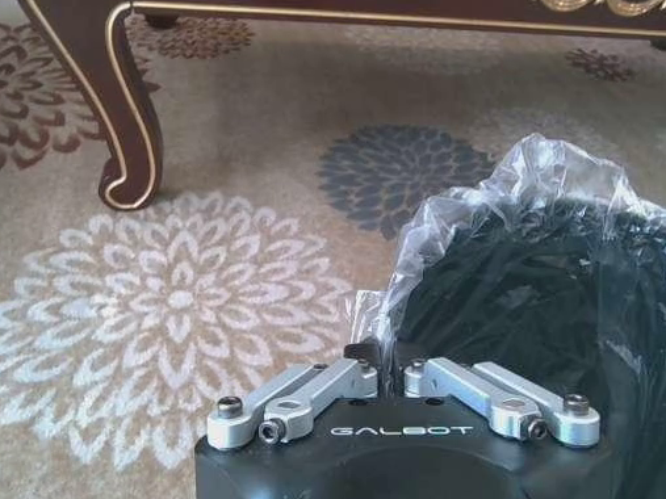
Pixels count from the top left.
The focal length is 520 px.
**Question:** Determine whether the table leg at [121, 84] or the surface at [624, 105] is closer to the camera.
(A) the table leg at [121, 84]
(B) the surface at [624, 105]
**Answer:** A

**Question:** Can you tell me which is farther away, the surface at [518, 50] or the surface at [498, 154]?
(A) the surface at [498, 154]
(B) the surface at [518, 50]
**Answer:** B

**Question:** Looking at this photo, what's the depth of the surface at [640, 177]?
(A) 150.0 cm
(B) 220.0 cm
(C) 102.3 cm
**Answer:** C

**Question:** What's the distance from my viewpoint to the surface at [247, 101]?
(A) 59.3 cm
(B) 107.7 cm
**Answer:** B

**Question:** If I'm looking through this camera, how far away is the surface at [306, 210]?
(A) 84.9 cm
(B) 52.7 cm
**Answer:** A

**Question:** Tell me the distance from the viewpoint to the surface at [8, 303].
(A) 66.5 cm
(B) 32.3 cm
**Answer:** A

